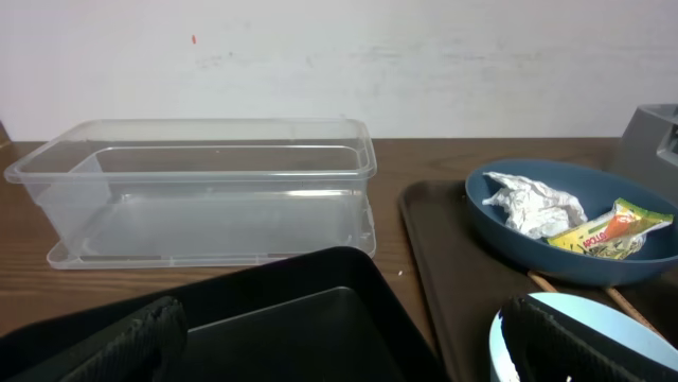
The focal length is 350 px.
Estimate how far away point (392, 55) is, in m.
0.543
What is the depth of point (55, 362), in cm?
6.1
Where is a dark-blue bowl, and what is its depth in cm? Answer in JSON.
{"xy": [551, 255], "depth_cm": 28.7}
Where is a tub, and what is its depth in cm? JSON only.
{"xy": [200, 191], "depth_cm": 30.0}
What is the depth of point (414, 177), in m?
0.497
